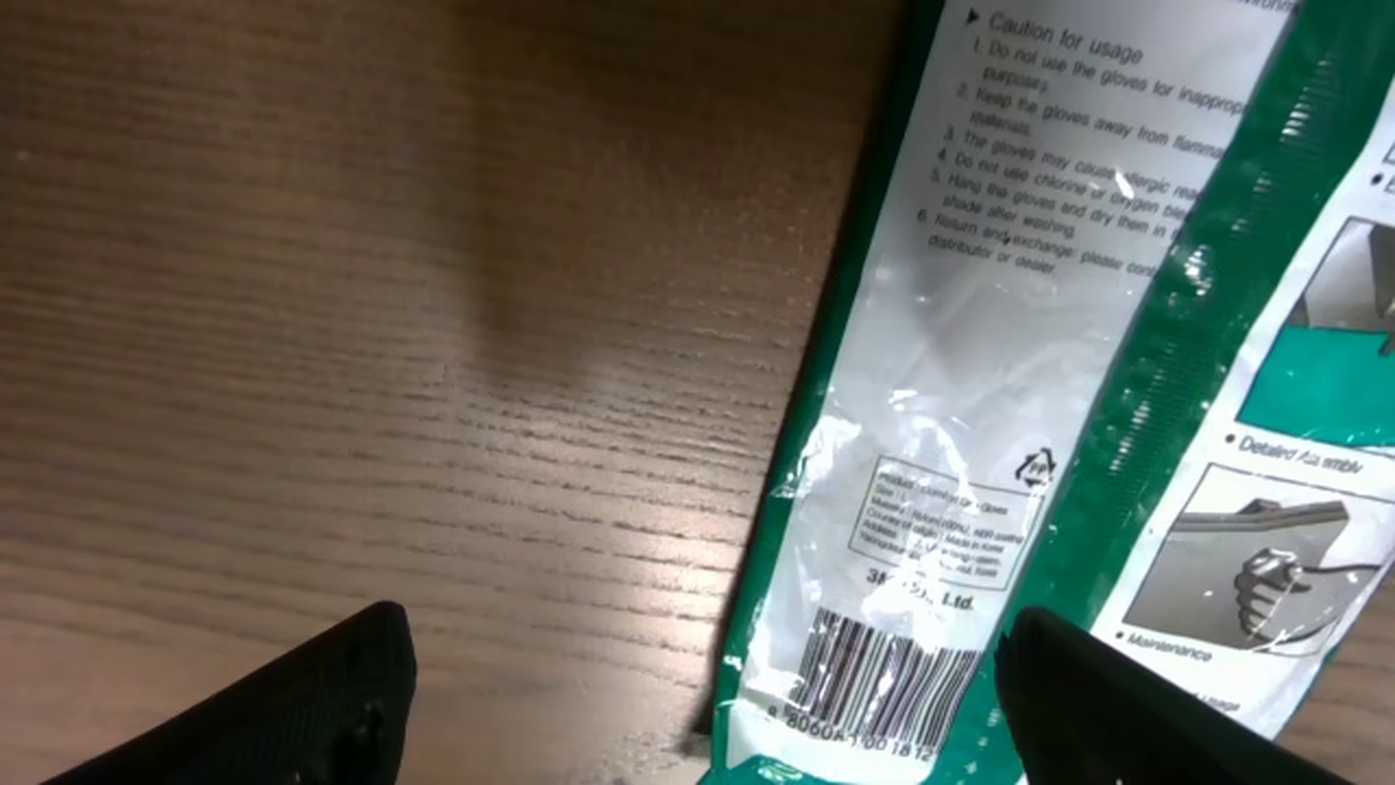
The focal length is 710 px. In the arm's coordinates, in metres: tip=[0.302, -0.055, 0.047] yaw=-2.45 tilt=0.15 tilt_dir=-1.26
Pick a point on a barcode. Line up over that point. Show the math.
Barcode: pixel (879, 687)
Spot straight below the gripper: (683, 467)
Error right in the image ~ 0.043 m
Error up in the image ~ -0.050 m
Image right, in the arm's axes = (cos(yaw), sin(yaw)) = (cos(-2.45), sin(-2.45)) = (-0.770, -0.638)
Image up, in the arm's axes = (-sin(yaw), cos(yaw)) = (0.638, -0.770)
Move = error right * image right + error up * image up = 0.043 * (-0.770, -0.638) + (-0.050) * (0.638, -0.770) = (-0.065, 0.011) m
Target = tip + move = (0.302, -0.055) + (-0.065, 0.011) = (0.237, -0.044) m
Distance to move = sqrt((-0.065)**2 + 0.011**2) = 0.066 m
Lined up to begin with (within 0.02 m)? 0.066 >= 0.02, so no
